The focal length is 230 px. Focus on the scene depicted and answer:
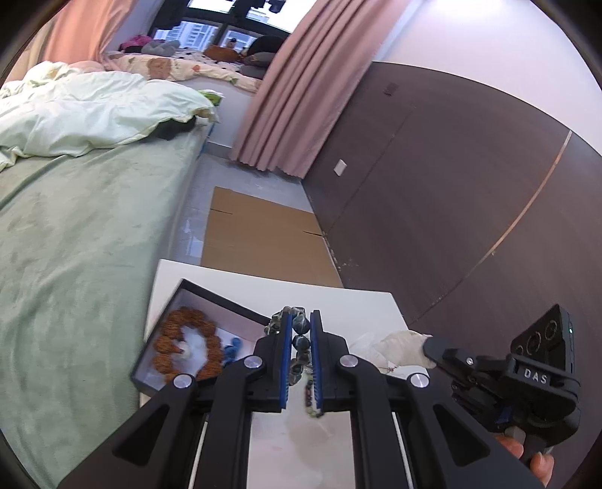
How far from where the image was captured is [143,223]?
0.311m

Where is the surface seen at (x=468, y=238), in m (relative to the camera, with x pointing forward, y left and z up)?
(0.631, -0.566, 0.064)

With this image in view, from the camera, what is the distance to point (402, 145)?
3.100 feet

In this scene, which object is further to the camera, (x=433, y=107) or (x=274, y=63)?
(x=274, y=63)

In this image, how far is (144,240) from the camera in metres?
0.293

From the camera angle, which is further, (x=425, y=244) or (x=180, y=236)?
(x=180, y=236)

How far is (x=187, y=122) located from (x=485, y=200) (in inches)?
39.76

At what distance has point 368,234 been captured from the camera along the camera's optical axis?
3.560 feet

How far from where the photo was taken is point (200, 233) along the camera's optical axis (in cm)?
97.9

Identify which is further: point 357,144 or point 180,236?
point 357,144

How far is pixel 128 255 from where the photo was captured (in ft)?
0.845

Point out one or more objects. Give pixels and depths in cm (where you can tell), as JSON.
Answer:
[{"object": "green bed", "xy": [75, 245]}, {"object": "white table", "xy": [339, 301], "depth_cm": 39.5}, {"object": "dark blue-green bead bracelet", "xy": [301, 342]}, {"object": "open black jewelry box", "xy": [211, 297], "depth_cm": 22.6}, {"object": "brown bead bracelet", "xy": [188, 346]}]

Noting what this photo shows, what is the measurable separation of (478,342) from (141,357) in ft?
2.640

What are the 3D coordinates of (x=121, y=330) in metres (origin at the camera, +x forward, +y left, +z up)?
(0.194, 0.202, -0.083)

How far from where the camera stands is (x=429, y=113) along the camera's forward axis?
0.795 metres

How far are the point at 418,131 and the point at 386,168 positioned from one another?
257 millimetres

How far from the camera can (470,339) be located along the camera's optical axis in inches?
21.72

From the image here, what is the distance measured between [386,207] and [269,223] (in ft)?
2.065
